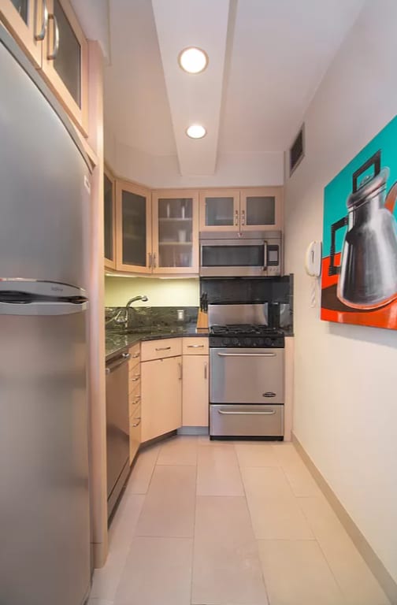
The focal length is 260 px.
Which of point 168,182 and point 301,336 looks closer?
point 301,336

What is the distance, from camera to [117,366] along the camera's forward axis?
5.00 ft

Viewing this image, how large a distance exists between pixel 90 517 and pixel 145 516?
49cm

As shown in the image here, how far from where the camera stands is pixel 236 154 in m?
2.54

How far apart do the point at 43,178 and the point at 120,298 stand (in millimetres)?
2273

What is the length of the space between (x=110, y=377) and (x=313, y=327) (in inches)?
53.6

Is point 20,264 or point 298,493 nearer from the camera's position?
point 20,264

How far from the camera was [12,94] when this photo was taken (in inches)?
23.3

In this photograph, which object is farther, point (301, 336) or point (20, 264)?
point (301, 336)

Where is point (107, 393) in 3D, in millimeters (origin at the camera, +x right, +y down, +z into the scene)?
(-466, 466, 1354)

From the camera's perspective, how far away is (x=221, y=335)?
7.57ft

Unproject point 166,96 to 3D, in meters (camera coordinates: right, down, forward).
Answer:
(-0.22, -1.42, 1.82)

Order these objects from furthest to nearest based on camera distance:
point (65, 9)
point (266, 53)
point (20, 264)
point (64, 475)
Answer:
point (266, 53), point (65, 9), point (64, 475), point (20, 264)

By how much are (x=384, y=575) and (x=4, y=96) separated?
2019 mm

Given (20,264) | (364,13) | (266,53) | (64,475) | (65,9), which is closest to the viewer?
(20,264)

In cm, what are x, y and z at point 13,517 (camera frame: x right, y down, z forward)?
(-43, 50, 62)

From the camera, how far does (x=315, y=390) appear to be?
1808 mm

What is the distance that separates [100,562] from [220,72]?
97.3 inches

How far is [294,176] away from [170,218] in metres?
1.18

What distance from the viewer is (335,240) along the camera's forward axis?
1443mm

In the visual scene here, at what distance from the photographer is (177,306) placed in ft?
9.70

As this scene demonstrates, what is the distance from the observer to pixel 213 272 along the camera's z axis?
2572 millimetres

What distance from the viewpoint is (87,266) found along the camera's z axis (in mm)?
1062
